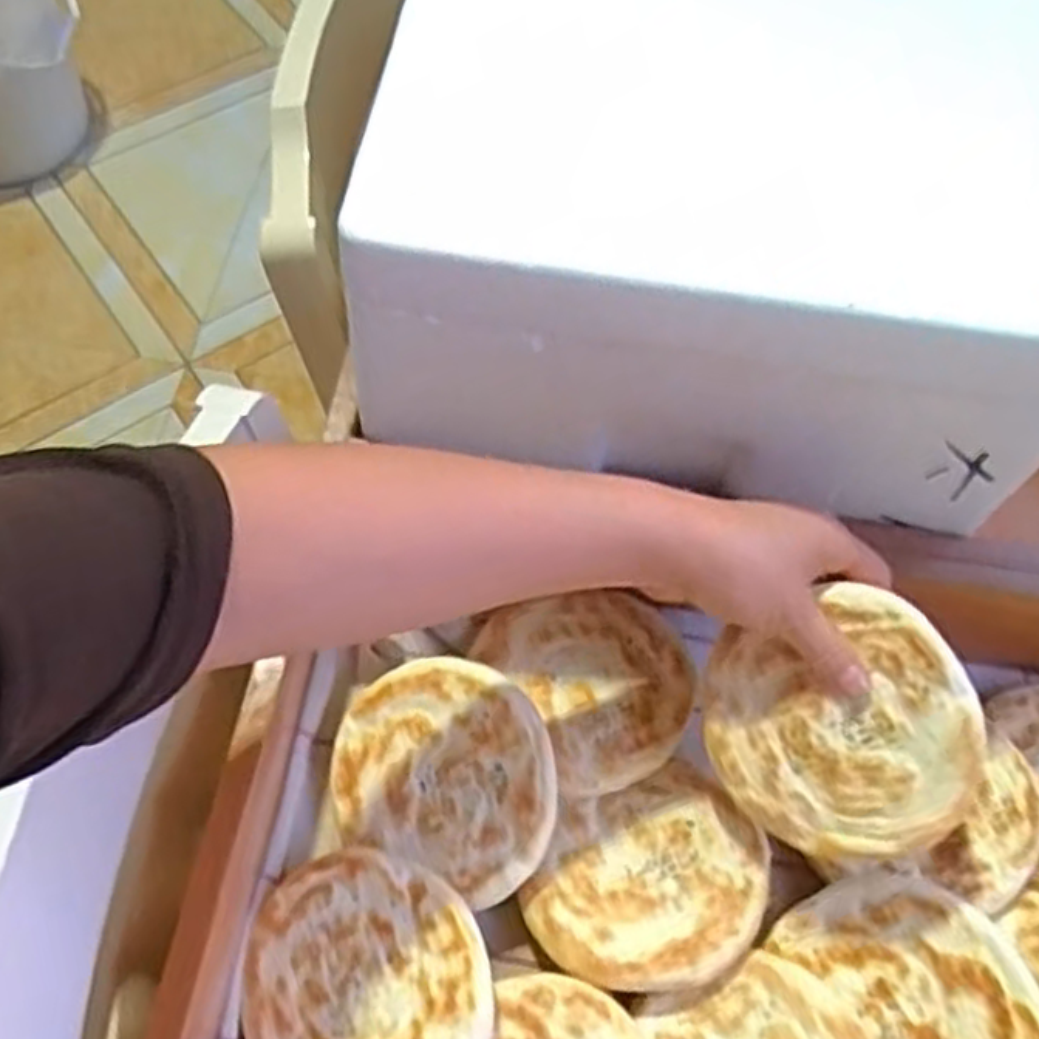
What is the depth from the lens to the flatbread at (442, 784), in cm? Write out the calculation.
Edges: (471, 660), (473, 910)
Actual size across the view ≈ 12.7 cm
Apparent size = √((473 − 471)² + (910 − 660)²) = 250 px
Focal length ≈ 1040 px
Distance from the camera = focal length × actual size ÷ apparent size = 1040 × 12.7 ÷ 250 = 52.8 cm
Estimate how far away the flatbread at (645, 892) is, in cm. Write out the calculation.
Edges: (519, 892), (770, 891)
Actual size across the view ≈ 12.3 cm
Apparent size = √((770 − 519)² + (892 − 891)²) = 251 px
Distance from the camera = focal length × actual size ÷ apparent size = 1040 × 12.3 ÷ 251 = 51.0 cm
